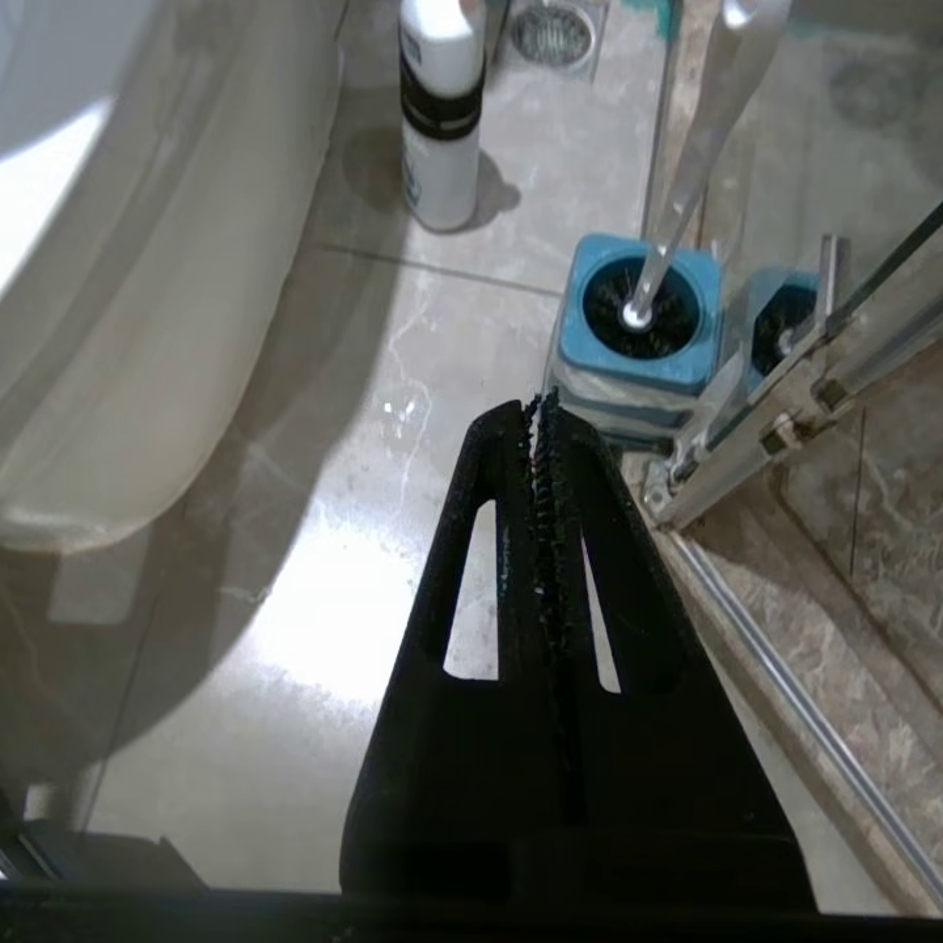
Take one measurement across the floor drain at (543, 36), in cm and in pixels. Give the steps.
True span: about 8.0 cm
Edges: (511, 36), (593, 36)
Span in pixels = 593 - 511 = 82 px
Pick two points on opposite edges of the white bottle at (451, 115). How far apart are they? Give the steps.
True span: about 5.4 cm
Edges: (404, 115), (480, 115)
Span in pixels = 480 - 404 = 76 px
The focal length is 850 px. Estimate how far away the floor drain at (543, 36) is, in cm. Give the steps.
Depth = focal length * true span / span in pixels = 850 * 8.0 / 82 = 82.9 cm
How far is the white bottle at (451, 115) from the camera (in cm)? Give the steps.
Depth = focal length * true span / span in pixels = 850 * 5.4 / 76 = 60.4 cm
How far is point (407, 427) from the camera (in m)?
0.681
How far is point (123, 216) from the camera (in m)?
0.351
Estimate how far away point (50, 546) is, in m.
0.634
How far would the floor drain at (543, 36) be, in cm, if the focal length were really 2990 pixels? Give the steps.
Depth = focal length * true span / span in pixels = 2990 * 8.0 / 82 = 291.7 cm
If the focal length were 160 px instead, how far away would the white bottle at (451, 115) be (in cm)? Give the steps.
Depth = focal length * true span / span in pixels = 160 * 5.4 / 76 = 11.4 cm
